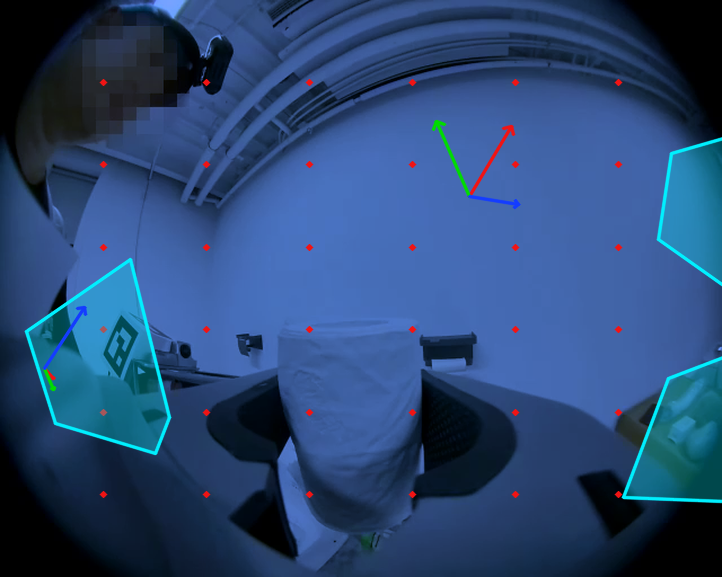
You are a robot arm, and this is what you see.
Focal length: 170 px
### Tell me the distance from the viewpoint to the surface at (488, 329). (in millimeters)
Roughly 491 millimetres

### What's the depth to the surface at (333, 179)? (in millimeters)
Roughly 889 millimetres

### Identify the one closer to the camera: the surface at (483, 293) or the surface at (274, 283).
The surface at (483, 293)

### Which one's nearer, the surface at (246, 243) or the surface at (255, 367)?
The surface at (255, 367)

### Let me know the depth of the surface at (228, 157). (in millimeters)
Roughly 1071 millimetres

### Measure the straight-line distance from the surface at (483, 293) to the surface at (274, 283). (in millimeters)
Roughly 1084 millimetres

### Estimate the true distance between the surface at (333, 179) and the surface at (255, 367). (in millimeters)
Roughly 1355 millimetres

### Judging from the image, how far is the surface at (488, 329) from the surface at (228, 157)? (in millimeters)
Roughly 2134 millimetres

